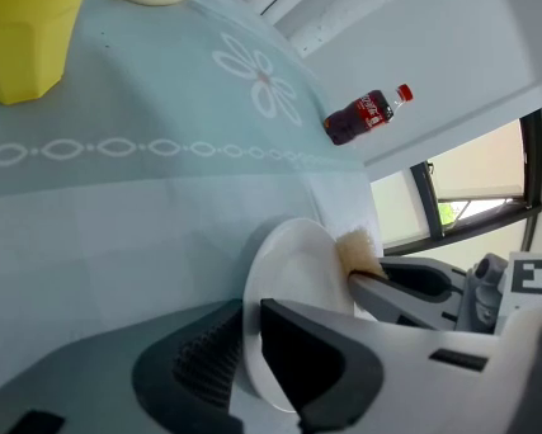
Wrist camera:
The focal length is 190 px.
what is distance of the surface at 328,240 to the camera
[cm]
18.1 cm

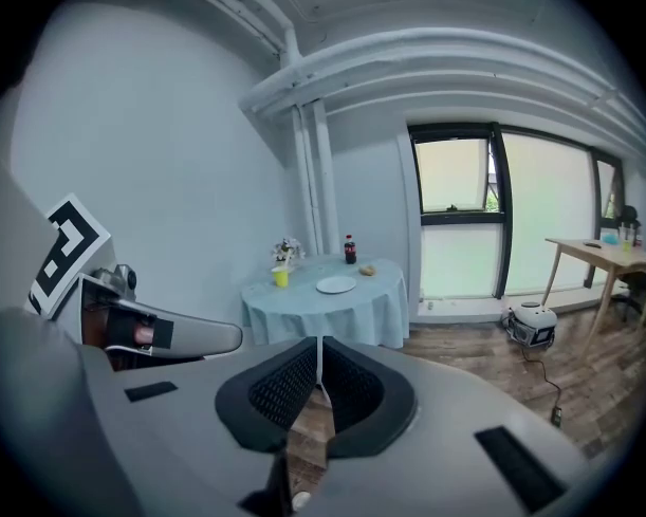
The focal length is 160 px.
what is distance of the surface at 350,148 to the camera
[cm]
116.4 cm

